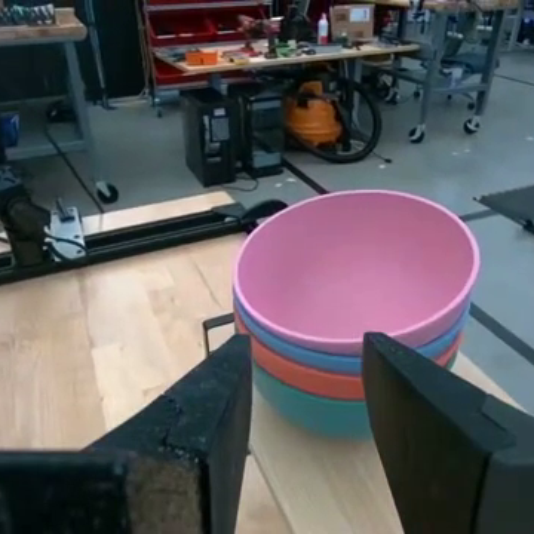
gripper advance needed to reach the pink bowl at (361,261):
0.24 meters
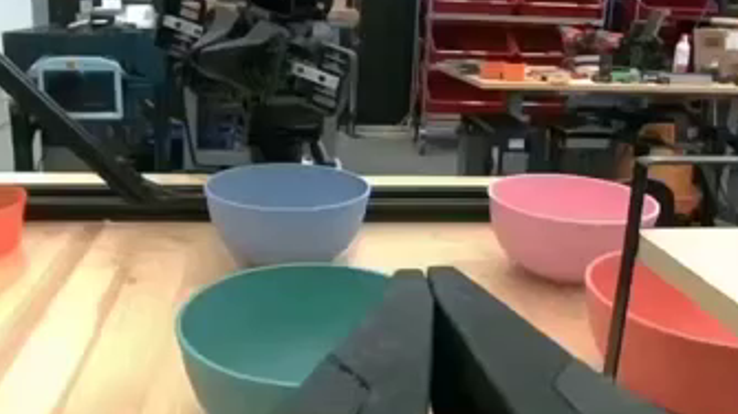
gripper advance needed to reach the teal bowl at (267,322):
0.30 meters
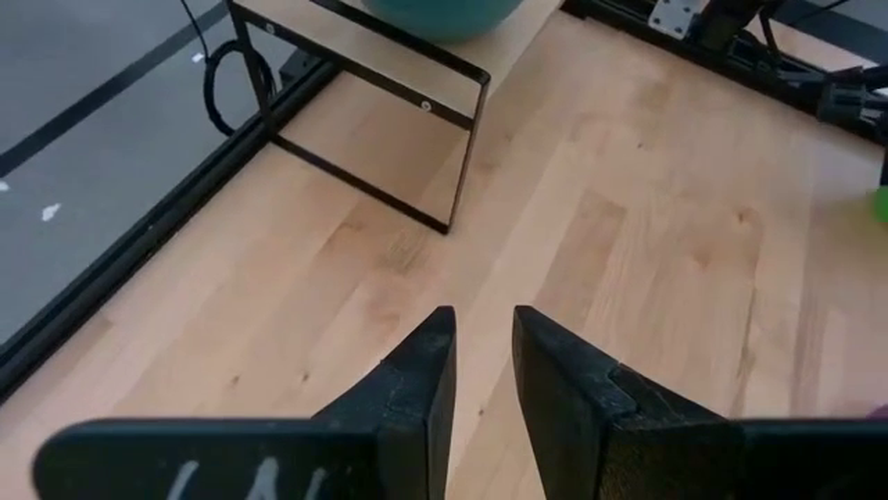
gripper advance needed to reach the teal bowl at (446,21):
0.22 meters
